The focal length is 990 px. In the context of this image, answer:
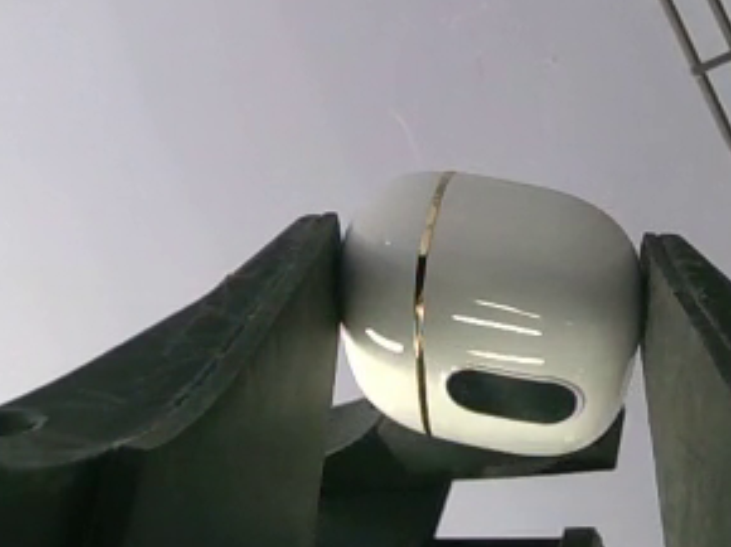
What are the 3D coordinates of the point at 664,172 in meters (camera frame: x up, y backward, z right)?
(0.081, -0.777, 0.243)

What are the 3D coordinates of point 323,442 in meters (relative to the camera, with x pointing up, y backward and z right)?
(-0.021, -0.130, -0.005)

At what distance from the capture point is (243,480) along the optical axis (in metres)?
0.094

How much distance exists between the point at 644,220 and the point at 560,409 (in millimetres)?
667

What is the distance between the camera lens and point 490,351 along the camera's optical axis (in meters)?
0.137

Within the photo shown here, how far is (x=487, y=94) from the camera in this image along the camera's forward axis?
803mm

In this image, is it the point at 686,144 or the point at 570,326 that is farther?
the point at 686,144

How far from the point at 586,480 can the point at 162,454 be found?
0.743 m

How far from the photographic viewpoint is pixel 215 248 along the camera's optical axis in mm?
834

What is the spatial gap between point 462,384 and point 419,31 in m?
0.705

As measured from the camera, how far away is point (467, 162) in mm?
804

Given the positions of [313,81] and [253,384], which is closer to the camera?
[253,384]

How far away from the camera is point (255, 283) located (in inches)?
4.69

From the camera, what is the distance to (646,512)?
0.770 m

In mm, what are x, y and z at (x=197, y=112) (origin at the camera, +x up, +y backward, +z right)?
(136, -840, -138)

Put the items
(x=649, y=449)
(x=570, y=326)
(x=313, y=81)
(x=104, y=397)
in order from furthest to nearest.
1. (x=313, y=81)
2. (x=649, y=449)
3. (x=570, y=326)
4. (x=104, y=397)

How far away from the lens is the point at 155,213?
33.17 inches

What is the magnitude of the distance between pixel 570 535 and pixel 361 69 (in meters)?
0.609

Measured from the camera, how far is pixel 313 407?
125 mm

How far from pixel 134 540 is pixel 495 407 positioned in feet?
0.281

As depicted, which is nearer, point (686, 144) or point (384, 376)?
point (384, 376)

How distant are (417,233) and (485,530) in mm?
689

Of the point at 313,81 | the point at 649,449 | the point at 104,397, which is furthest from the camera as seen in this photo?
the point at 313,81
